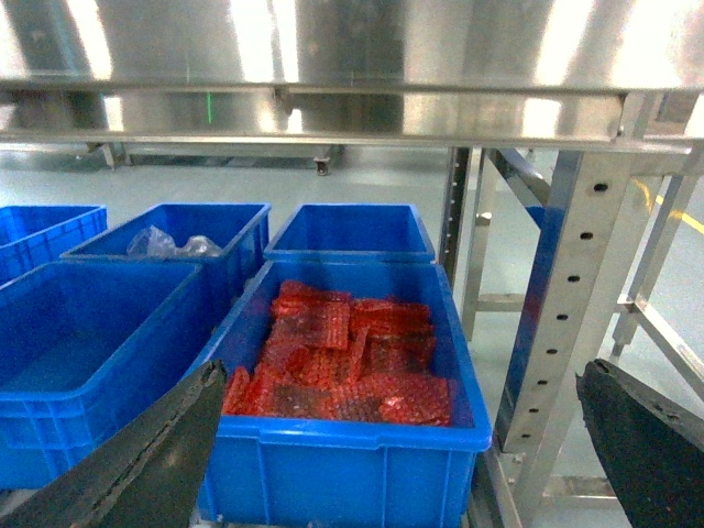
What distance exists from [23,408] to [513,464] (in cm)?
62.1

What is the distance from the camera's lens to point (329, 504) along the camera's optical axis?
503 mm

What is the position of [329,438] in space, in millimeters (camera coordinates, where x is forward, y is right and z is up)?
(447, -30, -167)

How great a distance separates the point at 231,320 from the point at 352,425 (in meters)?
0.28

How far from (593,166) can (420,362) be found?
0.46 meters

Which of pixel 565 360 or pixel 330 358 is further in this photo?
pixel 330 358

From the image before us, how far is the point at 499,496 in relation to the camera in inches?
21.57

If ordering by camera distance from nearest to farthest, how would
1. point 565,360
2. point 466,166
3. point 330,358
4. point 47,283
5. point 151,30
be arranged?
point 151,30
point 565,360
point 330,358
point 47,283
point 466,166

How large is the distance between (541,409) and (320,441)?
0.29 m

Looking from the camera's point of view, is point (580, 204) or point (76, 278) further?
point (76, 278)

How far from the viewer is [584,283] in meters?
0.46

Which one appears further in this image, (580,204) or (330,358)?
(330,358)

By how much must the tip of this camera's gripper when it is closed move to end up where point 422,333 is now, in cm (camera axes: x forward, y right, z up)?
(69.8, 10.6, -8.6)

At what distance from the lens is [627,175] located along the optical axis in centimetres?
39.7

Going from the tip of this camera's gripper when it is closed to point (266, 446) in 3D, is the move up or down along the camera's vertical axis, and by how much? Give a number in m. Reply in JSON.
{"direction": "down", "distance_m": 0.160}

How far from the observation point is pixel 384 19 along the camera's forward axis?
0.727ft

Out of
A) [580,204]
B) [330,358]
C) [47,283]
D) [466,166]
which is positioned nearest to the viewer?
[580,204]

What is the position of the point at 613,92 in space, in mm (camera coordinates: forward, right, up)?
(243, 141, 100)

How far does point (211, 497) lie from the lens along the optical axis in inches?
19.97

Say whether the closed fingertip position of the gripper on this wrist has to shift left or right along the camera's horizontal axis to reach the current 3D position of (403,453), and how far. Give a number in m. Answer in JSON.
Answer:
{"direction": "right", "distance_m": 0.037}

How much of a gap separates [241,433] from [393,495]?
183 mm

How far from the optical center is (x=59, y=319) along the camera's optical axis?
2.964ft

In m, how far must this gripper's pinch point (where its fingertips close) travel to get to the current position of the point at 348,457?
0.41

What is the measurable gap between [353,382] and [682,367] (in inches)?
33.53

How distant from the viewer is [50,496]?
0.06 m

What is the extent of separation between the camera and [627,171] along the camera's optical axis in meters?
0.39

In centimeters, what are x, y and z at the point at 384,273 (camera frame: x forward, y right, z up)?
(88.1, 5.0, 0.1)
